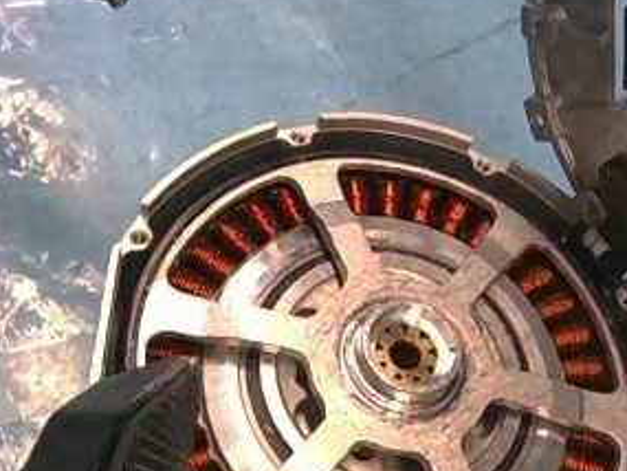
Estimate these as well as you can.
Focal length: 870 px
Who is nearer to the camera, the spoked rotor at x=403, y=355 or point x=23, y=296? Answer: The spoked rotor at x=403, y=355
How far is point x=247, y=199 located from point x=23, y=296 (millimetres)? Answer: About 50 millimeters
Which one's nearer, point x=430, y=388 or point x=152, y=62? Answer: Point x=430, y=388
Tell me how far it is between point x=45, y=309 and the spoked rotor at x=403, y=355. Give it in millimetres. Answer: About 69 millimeters
which one closer to camera, point x=247, y=199 or point x=45, y=183? Answer: Point x=247, y=199
